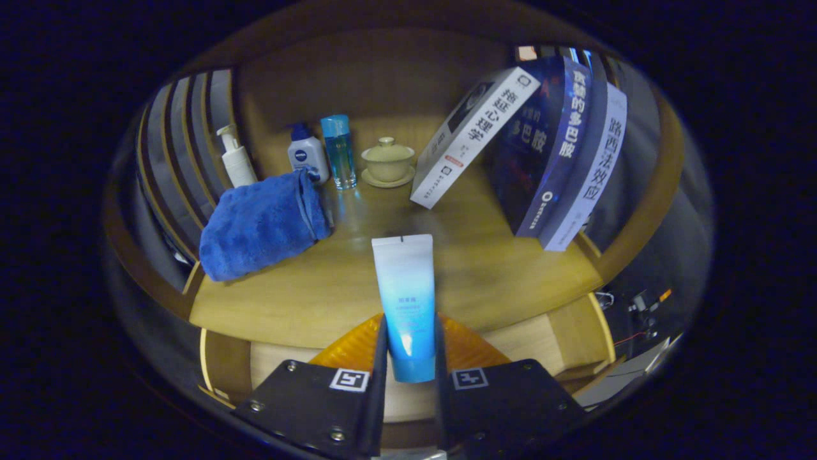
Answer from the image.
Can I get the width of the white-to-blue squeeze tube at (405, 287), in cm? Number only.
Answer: 3.3
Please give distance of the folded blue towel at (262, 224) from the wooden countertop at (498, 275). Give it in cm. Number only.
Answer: 25.7
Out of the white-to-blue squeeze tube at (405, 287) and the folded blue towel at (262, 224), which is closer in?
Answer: white-to-blue squeeze tube
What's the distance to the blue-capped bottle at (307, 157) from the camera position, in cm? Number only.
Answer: 29.5
